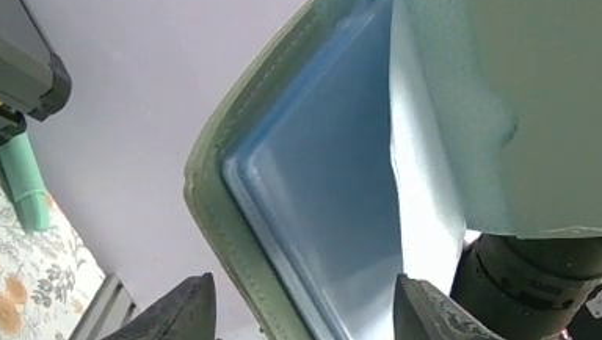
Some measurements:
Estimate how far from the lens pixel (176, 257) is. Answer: About 32.8 in
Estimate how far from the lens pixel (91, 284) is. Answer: About 29.7 in
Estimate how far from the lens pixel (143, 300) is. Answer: About 33.2 in
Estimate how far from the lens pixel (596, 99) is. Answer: About 6.8 in
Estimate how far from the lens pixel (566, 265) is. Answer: About 10.9 in
